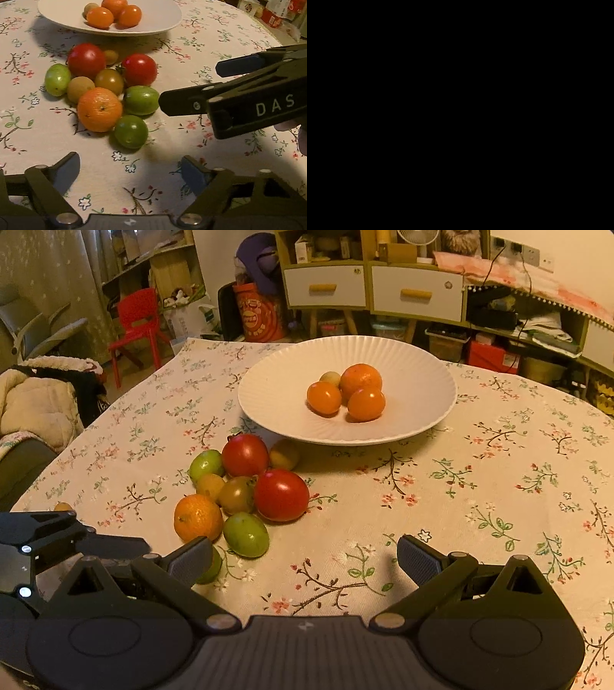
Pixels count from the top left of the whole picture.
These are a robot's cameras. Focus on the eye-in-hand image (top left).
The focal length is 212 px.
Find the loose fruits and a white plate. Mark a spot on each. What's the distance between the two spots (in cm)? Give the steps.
Loose fruits: at (105, 90), depth: about 17.2 cm
White plate: at (159, 8), depth: about 30.8 cm
Offset in the image plane: about 16.0 cm
Depth offset = 30.8 - 17.2 = 13.6 cm
Distance = sqrt(offset in the image plane^2 + depth offset^2) = sqrt(16.0^2 + 13.6^2) = 21.0 cm
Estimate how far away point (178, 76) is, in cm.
23.5
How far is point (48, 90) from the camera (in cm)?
18.8
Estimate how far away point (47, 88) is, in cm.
18.8
